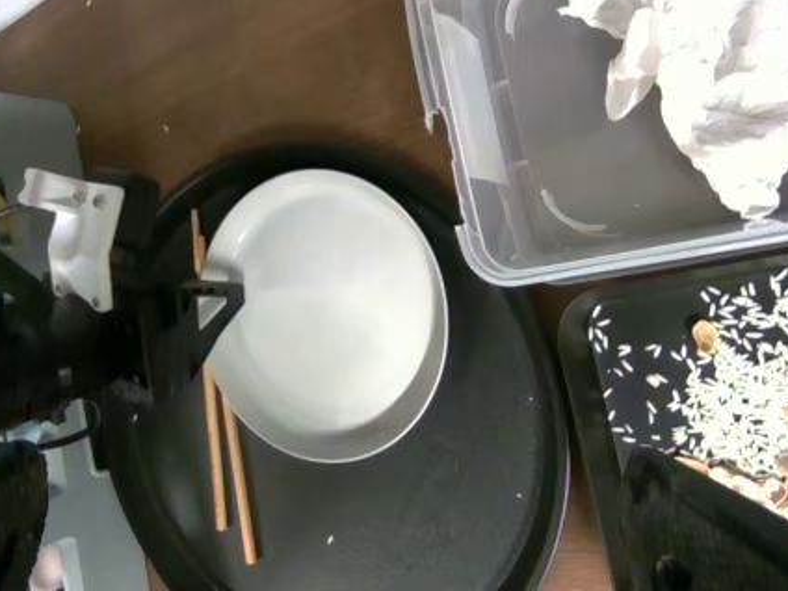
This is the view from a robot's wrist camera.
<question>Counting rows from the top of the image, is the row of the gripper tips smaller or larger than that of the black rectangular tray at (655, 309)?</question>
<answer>Larger.</answer>
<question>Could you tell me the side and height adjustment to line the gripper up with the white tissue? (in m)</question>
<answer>Right: 0.179 m, then up: 0.056 m.</answer>
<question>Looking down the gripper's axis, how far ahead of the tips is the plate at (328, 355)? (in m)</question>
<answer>Approx. 0.265 m.</answer>
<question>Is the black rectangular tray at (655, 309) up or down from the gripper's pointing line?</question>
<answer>Down.</answer>
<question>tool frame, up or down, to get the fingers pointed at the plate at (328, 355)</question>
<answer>Down.</answer>
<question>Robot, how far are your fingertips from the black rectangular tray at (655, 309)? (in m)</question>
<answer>Approx. 0.269 m.</answer>
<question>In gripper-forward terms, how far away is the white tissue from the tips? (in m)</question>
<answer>Approx. 0.204 m.</answer>
